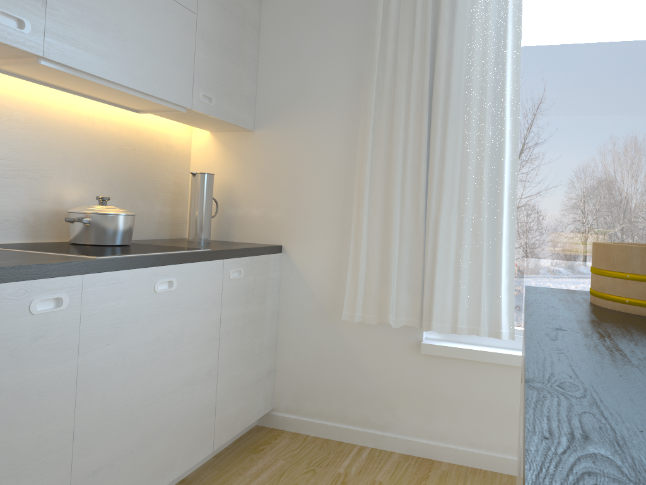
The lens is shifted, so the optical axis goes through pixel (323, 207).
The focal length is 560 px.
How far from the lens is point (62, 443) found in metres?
1.57

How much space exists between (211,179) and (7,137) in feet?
3.38

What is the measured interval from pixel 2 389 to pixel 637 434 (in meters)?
1.42

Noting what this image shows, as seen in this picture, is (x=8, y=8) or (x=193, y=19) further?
(x=193, y=19)

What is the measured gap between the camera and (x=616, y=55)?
2505mm

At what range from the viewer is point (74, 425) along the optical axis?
161 cm

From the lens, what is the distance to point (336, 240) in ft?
9.28

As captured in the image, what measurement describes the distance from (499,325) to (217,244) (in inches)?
53.0

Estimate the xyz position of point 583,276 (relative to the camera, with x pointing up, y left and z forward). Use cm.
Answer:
(-31, -118, 252)

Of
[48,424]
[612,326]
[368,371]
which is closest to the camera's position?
[612,326]

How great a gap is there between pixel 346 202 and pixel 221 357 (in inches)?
38.0

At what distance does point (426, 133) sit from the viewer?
2609 millimetres

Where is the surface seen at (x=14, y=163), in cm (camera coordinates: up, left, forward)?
(16, 114, 206)

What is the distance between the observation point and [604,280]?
120cm

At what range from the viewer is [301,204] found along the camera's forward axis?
2.90 metres

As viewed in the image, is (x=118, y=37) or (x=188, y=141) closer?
(x=118, y=37)

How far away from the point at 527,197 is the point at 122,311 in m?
1.84

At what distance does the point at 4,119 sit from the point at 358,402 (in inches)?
78.3

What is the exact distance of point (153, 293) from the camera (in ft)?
6.31

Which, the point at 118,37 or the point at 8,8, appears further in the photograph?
the point at 118,37

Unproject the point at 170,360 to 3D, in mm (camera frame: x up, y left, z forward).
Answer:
(-560, 556, 2037)

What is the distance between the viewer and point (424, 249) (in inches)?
102

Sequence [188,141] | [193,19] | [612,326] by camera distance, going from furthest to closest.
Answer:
[188,141]
[193,19]
[612,326]
